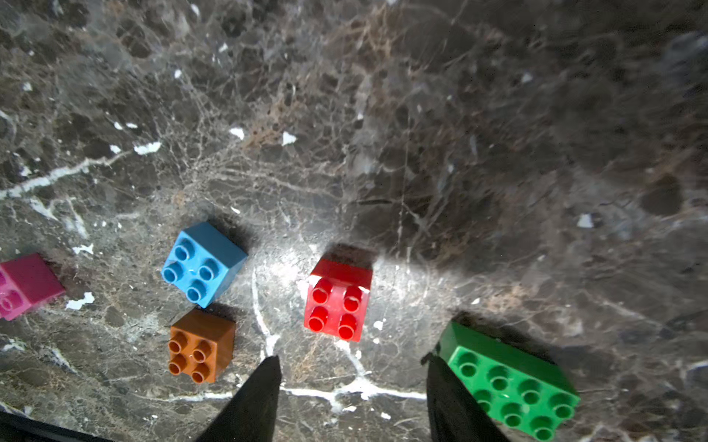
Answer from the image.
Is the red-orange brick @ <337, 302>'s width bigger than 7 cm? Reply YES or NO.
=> NO
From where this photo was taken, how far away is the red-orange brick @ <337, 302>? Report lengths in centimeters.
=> ~12.9 cm
